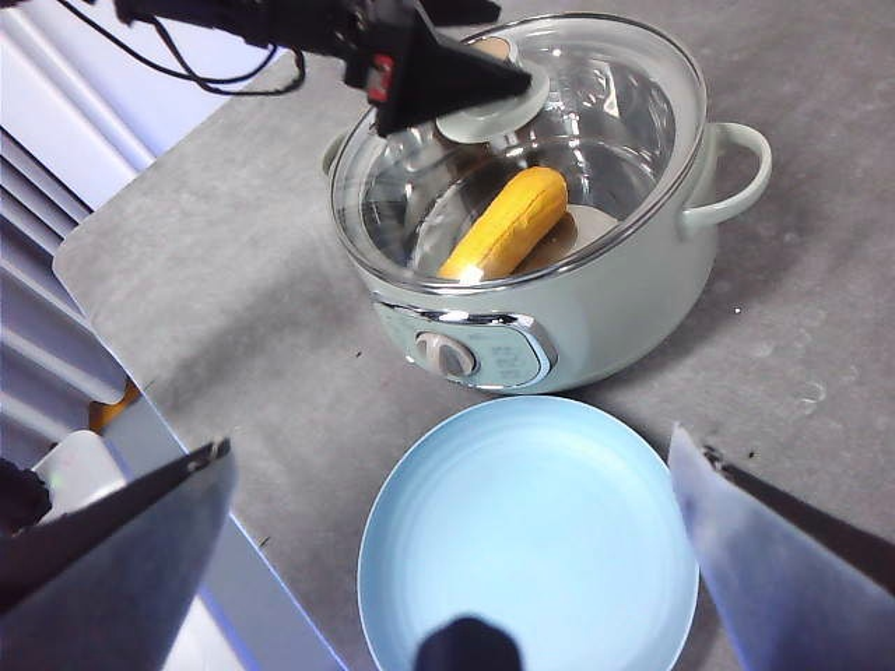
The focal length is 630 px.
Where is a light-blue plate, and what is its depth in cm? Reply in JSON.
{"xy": [525, 531], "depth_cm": 39.2}
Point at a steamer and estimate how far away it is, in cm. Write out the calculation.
Location: (628, 308)
Edges: (385, 326), (704, 83)
Size in pixels = √((704 − 385)² + (326 − 83)²) = 401 px
Actual size ≈ 23.5 cm
Depth = focal length × actual size / size in pixels = 630 × 23.5 / 401 = 36.9 cm
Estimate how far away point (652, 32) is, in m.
0.385
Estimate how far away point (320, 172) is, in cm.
68.3
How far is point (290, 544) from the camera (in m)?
0.446
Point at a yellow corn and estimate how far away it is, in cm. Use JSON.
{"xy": [508, 224], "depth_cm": 42.9}
